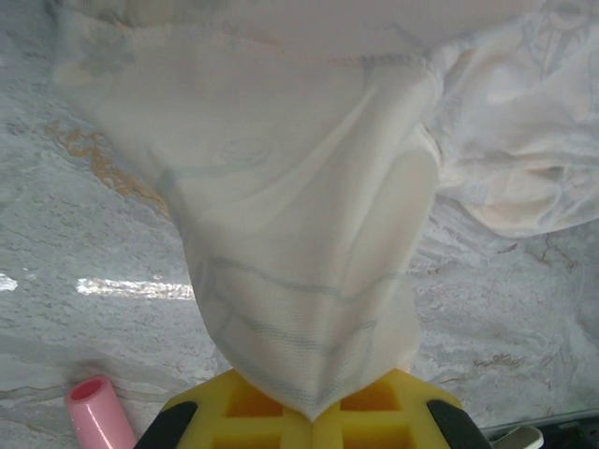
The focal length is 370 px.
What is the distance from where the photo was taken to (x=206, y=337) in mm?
221

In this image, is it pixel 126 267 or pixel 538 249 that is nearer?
pixel 126 267

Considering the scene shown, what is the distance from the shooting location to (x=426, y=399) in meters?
0.06

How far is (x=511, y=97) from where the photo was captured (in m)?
0.24

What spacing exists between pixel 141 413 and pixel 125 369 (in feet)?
0.11

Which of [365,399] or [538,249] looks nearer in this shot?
[365,399]

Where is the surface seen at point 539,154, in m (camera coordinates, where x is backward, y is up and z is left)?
(-0.270, 0.052, -0.175)

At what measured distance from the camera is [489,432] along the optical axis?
1.284 feet

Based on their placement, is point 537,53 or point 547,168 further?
point 547,168

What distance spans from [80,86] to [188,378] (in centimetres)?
17.1

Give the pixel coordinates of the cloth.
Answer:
(299, 243)

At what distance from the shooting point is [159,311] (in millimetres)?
205

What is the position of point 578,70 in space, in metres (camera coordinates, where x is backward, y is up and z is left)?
(-0.256, 0.109, -0.194)

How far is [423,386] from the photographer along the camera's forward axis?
67mm

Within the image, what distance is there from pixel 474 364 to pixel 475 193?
17.7 cm

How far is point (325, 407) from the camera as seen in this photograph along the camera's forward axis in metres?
0.06

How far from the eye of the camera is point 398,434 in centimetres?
5.8
